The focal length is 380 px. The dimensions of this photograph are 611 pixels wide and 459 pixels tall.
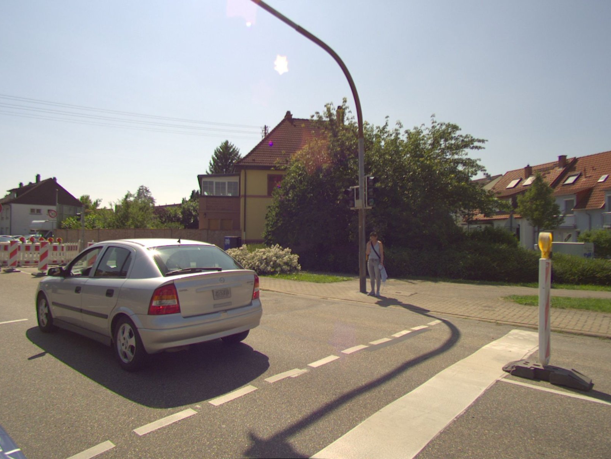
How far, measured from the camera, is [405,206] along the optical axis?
675 inches

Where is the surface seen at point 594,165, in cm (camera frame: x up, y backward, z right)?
(601, -3834, 2776)

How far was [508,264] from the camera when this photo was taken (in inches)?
590

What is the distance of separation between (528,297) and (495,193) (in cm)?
1094

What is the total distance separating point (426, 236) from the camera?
17.0 m

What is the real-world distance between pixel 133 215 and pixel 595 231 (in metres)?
38.3

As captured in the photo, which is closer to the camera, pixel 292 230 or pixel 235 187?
pixel 292 230

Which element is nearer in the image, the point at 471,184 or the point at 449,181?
the point at 449,181

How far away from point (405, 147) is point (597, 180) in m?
27.7

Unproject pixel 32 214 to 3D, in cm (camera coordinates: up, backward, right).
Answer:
(230, -5628, -4193)

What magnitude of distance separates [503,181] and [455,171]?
35068mm

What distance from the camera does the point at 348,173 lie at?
18.6m

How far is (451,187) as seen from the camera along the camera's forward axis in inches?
623

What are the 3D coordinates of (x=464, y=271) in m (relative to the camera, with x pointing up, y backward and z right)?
(-1.57, -15.04, 6.09)

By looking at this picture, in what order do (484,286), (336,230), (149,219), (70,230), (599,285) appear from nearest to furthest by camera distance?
(484,286)
(599,285)
(336,230)
(70,230)
(149,219)

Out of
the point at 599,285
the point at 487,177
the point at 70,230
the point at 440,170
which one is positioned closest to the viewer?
the point at 599,285

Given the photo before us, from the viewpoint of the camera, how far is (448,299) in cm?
951

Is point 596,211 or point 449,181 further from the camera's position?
point 596,211

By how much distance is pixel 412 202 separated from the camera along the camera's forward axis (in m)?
17.0

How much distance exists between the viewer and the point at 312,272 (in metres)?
18.0

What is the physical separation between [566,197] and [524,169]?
947cm

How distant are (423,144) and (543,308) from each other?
11877 mm

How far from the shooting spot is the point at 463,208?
18.5 meters
